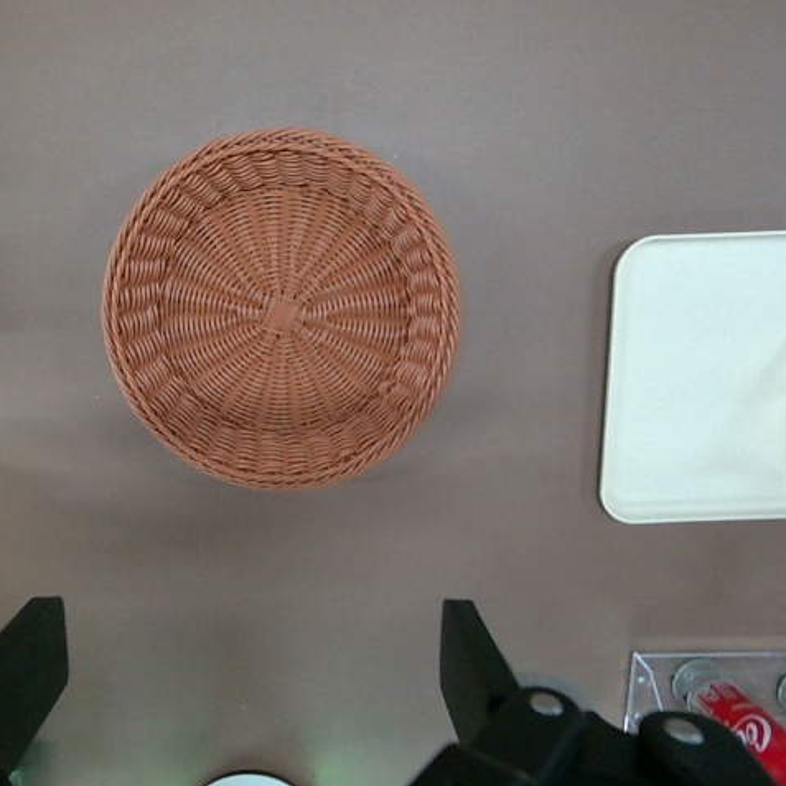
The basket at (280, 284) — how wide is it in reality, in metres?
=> 0.289 m
